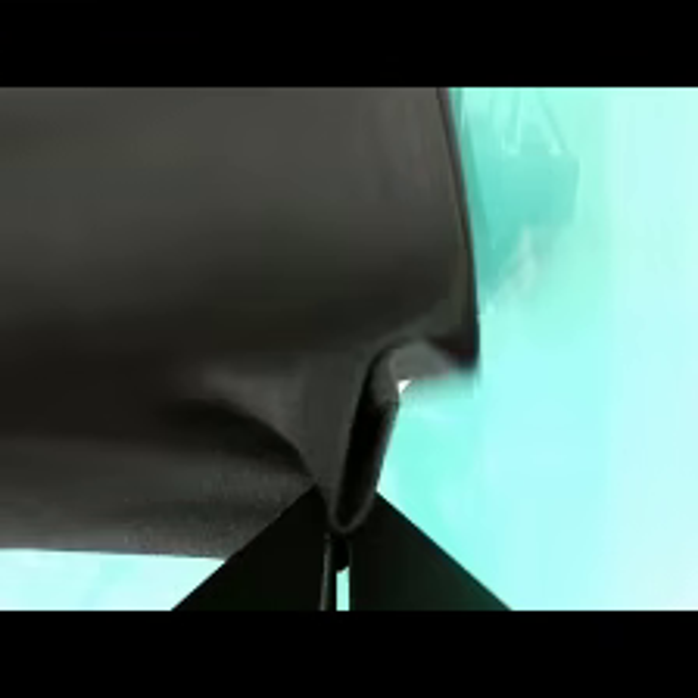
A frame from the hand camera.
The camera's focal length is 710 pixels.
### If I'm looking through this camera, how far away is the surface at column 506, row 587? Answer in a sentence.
The camera is separated from the surface at column 506, row 587 by 365 mm.

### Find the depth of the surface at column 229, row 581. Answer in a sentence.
The z-distance from the camera to the surface at column 229, row 581 is 111 mm.

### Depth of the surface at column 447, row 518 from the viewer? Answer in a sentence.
As far as I can tell, the surface at column 447, row 518 is 352 mm from the camera.

